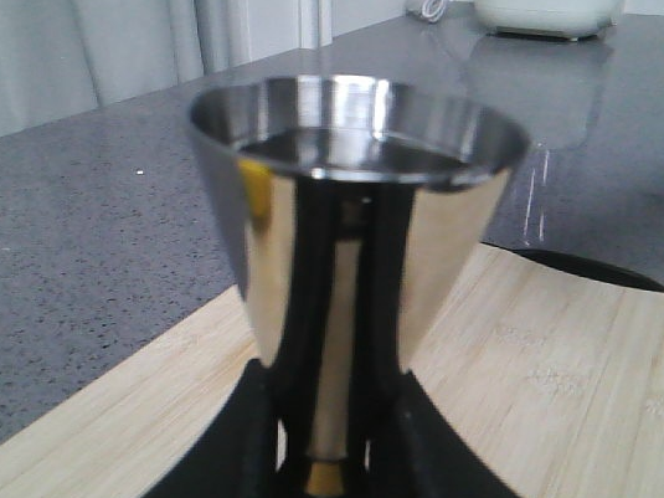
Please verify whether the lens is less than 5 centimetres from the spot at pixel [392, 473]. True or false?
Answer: false
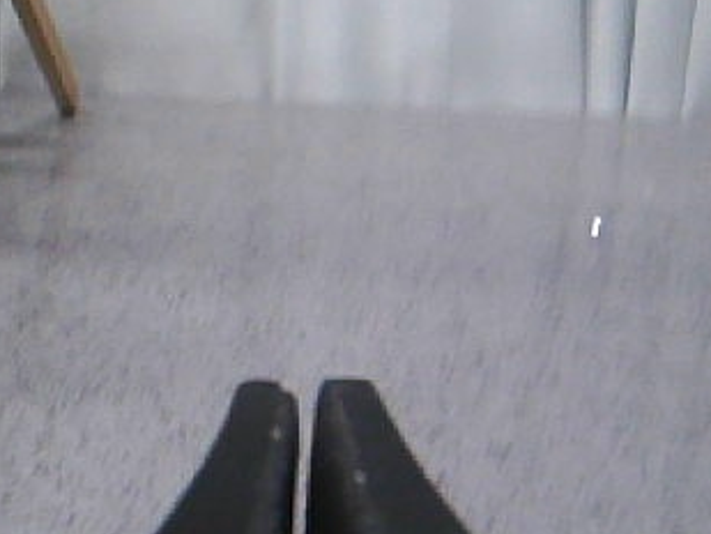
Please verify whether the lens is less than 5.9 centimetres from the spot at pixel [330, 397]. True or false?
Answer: false
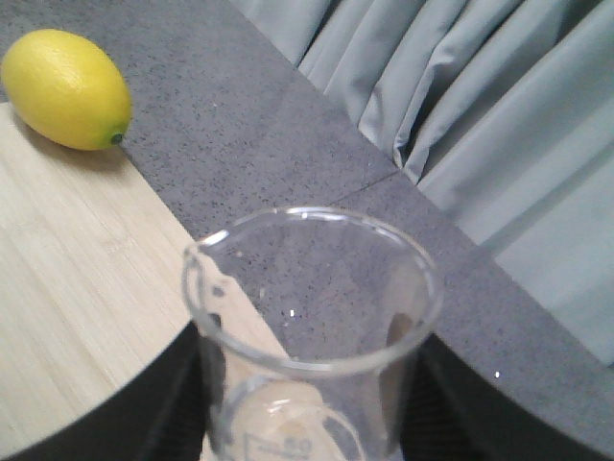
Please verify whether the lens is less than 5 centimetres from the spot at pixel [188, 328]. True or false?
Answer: false
